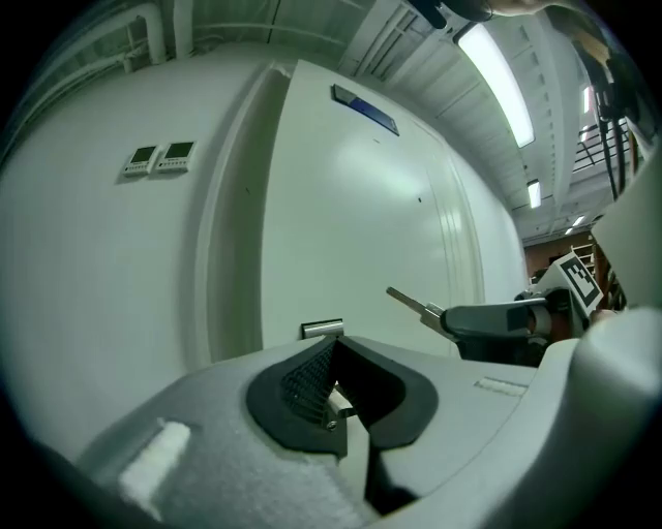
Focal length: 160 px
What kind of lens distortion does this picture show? It has a strong fisheye look, with curved lines and dark corners.
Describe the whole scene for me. A gripper with black pads points toward a white door in a white wall, with two small white panels with screens mounted to the left. A dark tool with a metal tip reaches in from the right. Bright strip lights and exposed pipes can be seen along the ceiling.
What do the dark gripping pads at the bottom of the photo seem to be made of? They look like black rubber or plastic, with a textured inner surface.
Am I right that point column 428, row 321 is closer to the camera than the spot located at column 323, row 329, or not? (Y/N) Y.
